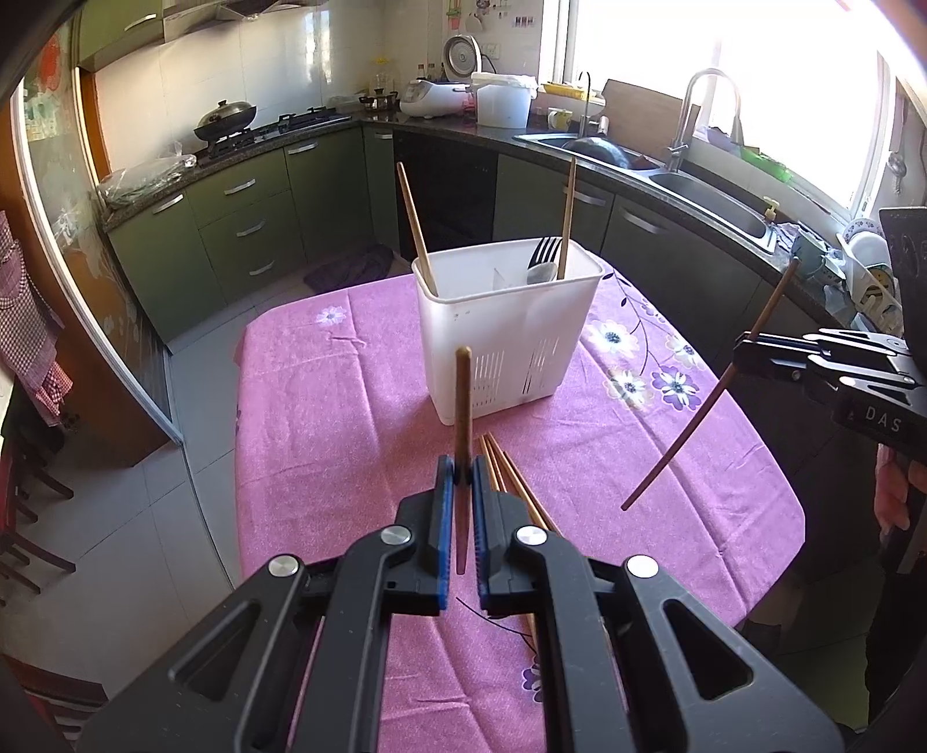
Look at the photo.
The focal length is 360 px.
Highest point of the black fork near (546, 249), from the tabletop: 0.156 meters
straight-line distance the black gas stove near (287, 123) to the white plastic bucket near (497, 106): 1.061 meters
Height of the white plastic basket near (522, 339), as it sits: 0.156 meters
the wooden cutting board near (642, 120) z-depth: 0.905 meters
